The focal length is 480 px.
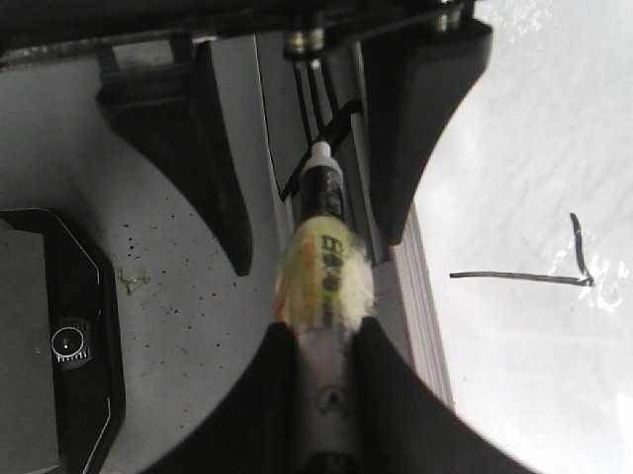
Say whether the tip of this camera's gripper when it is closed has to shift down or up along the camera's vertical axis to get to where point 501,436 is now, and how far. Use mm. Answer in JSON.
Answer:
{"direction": "down", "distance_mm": 77}

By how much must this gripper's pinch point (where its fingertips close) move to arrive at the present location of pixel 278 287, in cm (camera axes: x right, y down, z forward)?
(-1.2, -1.5, 1.5)

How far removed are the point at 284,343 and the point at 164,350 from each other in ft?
3.242

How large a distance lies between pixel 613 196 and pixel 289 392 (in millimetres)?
210

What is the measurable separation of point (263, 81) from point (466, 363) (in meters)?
0.555

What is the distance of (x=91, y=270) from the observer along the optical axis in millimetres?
889

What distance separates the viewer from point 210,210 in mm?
135

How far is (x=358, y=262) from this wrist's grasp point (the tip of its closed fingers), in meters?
0.029

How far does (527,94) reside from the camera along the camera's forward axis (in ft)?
0.861

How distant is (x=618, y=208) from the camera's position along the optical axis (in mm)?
234

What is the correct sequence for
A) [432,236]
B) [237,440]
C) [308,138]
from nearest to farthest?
[237,440] < [432,236] < [308,138]

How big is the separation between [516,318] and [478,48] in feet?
0.593

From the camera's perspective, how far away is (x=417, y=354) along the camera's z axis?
10.96 inches

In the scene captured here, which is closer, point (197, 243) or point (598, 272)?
point (598, 272)

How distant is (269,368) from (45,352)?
0.806 metres

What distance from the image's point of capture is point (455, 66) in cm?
11.5

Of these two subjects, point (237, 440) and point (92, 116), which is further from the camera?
point (92, 116)

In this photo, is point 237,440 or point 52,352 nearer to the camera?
point 237,440

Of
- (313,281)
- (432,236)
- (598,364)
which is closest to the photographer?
(313,281)

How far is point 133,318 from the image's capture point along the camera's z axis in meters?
1.007

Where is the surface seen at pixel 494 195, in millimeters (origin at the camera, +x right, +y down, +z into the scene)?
(95, -17, 267)

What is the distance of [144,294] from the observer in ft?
3.367

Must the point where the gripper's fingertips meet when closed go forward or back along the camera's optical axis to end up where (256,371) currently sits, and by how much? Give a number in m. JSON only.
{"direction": "back", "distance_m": 0.028}

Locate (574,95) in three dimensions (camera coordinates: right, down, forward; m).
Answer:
(0.130, -0.067, 0.250)

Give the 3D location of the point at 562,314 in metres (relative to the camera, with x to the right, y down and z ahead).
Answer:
(0.120, 0.044, 0.243)

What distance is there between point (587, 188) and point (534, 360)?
9.1 cm

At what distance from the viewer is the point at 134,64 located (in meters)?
0.111
